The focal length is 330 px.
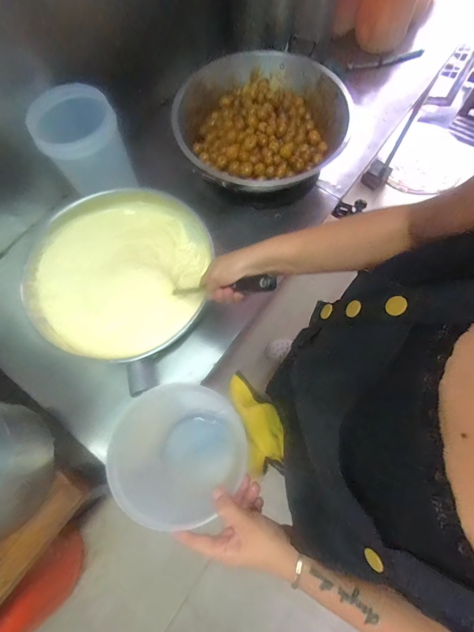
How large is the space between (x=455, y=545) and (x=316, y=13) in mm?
1166

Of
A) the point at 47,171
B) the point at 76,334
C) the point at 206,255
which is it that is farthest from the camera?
the point at 47,171

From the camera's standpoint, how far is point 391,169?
173.8cm

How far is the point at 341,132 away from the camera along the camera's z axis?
780 millimetres

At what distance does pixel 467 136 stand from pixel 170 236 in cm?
219.8

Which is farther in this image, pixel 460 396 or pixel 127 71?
pixel 127 71

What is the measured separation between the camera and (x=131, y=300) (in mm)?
646

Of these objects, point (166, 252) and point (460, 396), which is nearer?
point (460, 396)

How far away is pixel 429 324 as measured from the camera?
22.3 centimetres

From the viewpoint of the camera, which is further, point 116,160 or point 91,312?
point 116,160

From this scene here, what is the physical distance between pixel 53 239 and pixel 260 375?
1.038 meters

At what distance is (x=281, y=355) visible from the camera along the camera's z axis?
52.74 inches

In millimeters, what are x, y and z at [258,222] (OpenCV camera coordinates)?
(55, -236, 821)

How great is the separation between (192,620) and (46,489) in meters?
1.063

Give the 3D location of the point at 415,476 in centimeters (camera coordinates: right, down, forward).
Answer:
(11.7, 10.5, 21.4)

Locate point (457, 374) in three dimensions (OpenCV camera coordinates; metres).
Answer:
(0.139, 0.037, 0.204)

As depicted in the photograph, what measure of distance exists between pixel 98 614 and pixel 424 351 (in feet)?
5.027

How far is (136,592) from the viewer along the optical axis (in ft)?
3.928

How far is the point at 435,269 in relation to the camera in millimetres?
231

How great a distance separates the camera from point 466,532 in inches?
7.38

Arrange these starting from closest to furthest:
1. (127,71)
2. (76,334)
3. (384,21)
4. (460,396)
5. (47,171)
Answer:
(460,396), (76,334), (47,171), (384,21), (127,71)

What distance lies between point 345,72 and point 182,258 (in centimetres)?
78.7

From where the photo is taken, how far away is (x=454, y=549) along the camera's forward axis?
19.1 cm
